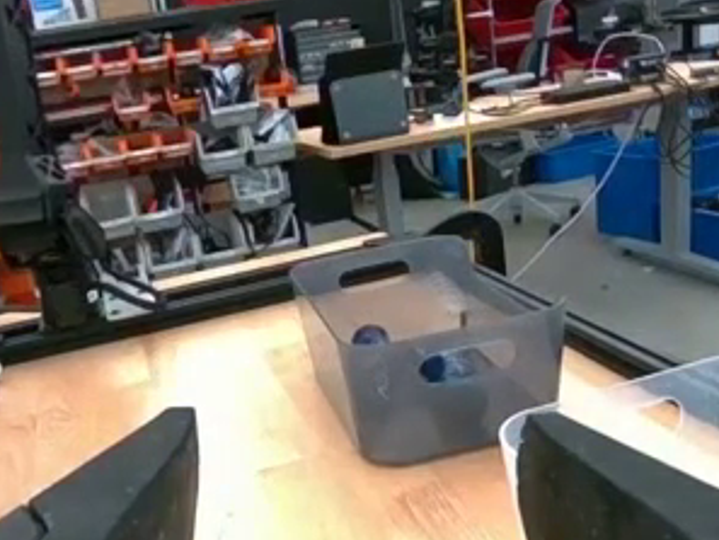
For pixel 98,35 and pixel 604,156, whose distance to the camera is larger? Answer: Pixel 604,156
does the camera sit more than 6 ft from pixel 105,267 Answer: No
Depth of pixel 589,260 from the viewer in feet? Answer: 10.8 ft
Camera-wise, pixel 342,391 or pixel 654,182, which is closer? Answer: Pixel 342,391
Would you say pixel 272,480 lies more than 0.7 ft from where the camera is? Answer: Yes
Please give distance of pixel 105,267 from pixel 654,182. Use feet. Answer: 9.1 ft
